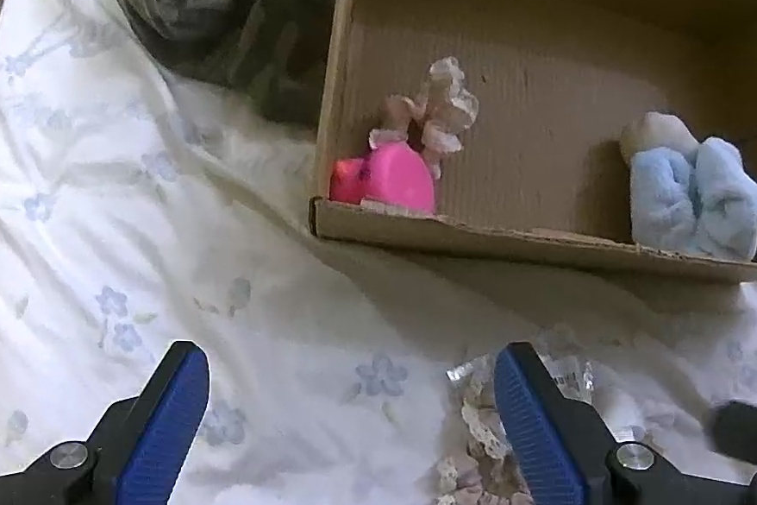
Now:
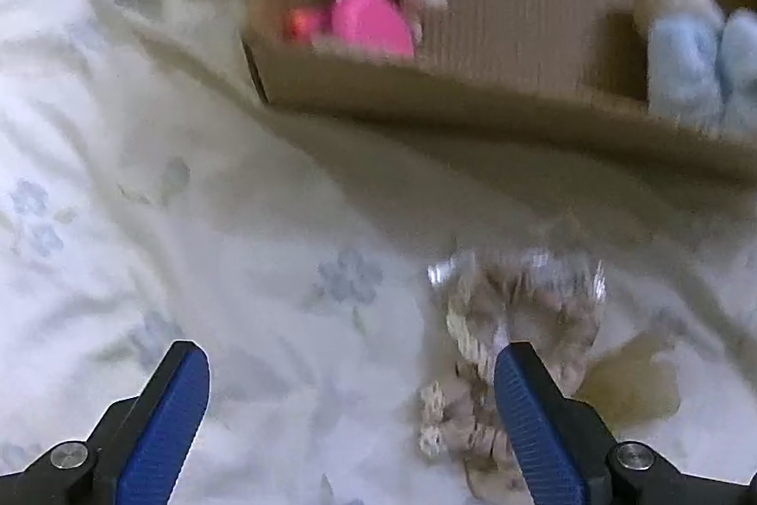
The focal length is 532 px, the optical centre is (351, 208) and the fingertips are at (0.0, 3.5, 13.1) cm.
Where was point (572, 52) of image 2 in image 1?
[567, 181]
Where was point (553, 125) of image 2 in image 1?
[550, 254]
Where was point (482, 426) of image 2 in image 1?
[488, 493]
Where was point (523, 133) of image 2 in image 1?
[525, 258]
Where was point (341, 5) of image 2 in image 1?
[376, 157]
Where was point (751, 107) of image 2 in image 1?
[718, 222]
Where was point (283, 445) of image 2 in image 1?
out of view
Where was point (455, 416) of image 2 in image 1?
[466, 485]
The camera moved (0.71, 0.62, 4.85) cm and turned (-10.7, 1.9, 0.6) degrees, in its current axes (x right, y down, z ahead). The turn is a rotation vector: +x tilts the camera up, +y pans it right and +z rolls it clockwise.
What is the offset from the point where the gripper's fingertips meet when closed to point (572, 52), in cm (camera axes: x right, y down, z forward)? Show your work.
Same point in image 1: (567, 181)
Lens distortion: too large to triangulate
Estimated depth ≈ 22.9 cm
Right of the camera ≈ 10.4 cm
Down from the camera ≈ -7.4 cm
Offset = (right, down, depth) - fingertips = (10.4, -7.4, 22.9) - (0.0, 3.5, 13.1) = (10.4, -10.9, 9.8) cm
Is that point where the fingertips would close? no
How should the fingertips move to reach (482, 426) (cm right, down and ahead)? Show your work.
Same point in image 1: (488, 493)
Lens distortion: too large to triangulate
Estimated depth ≈ 17.3 cm
Right of the camera ≈ 4.6 cm
Down from the camera ≈ 7.7 cm
Offset = (right, down, depth) - fingertips = (4.6, 7.7, 17.3) - (0.0, 3.5, 13.1) = (4.6, 4.2, 4.2) cm
Is that point where the fingertips would close? no
